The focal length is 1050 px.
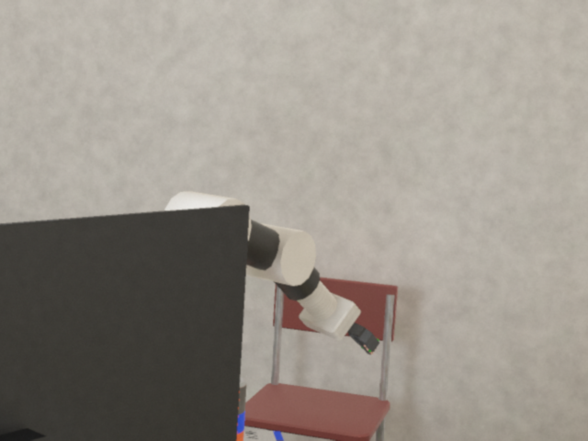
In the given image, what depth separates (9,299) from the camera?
2.601 feet

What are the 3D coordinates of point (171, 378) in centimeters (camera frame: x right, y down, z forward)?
(-11.1, 14.2, 94.3)

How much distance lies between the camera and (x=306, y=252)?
1.37 metres

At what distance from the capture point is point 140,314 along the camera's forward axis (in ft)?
2.96

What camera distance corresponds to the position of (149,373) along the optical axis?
0.92m

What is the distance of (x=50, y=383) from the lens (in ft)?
2.74

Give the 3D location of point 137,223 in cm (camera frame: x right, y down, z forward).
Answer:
(-13.3, 0.3, 88.6)

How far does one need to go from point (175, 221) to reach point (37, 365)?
180 mm

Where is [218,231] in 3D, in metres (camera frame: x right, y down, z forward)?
(-0.070, 0.011, 0.966)

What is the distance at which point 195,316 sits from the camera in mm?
957

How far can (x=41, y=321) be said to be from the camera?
0.82m

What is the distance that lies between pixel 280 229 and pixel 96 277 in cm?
53.3

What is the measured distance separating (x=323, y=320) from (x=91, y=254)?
25.61 inches

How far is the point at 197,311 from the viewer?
95.9 cm

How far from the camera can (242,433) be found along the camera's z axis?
1.54 metres
